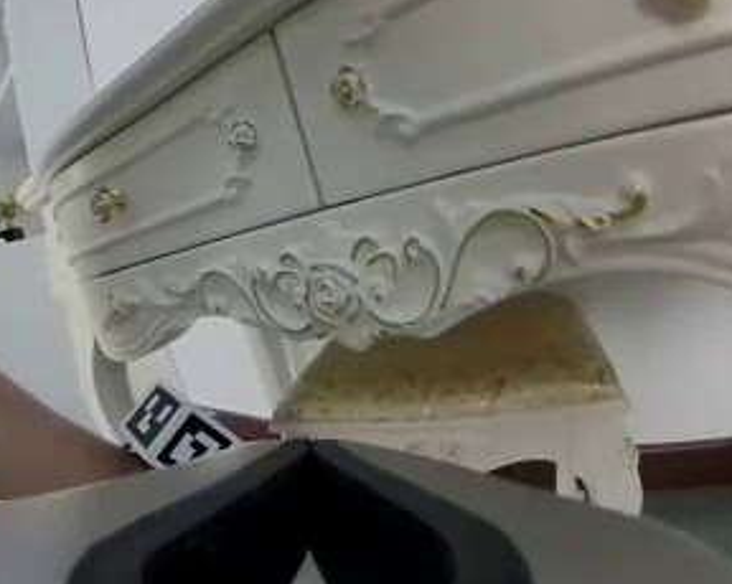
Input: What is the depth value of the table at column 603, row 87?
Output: 139 mm
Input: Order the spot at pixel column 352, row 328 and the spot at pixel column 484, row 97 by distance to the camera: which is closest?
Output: The spot at pixel column 484, row 97
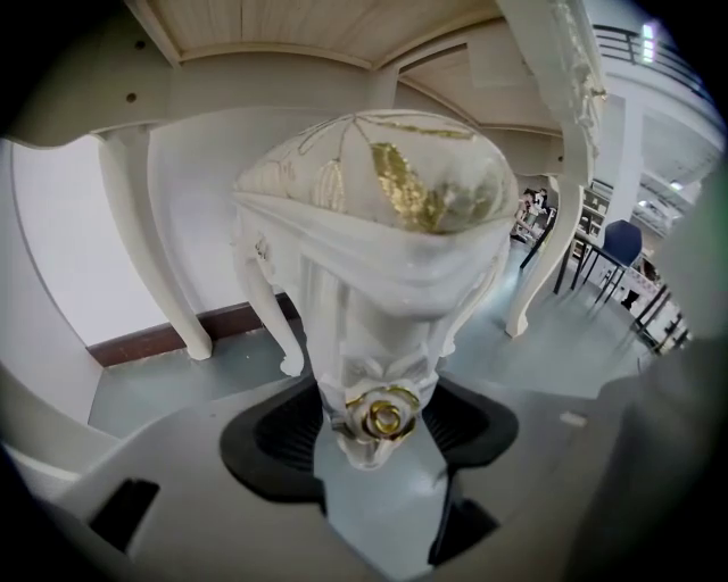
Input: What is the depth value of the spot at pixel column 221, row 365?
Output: 361 mm
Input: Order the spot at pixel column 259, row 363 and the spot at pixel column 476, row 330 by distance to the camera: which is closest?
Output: The spot at pixel column 259, row 363
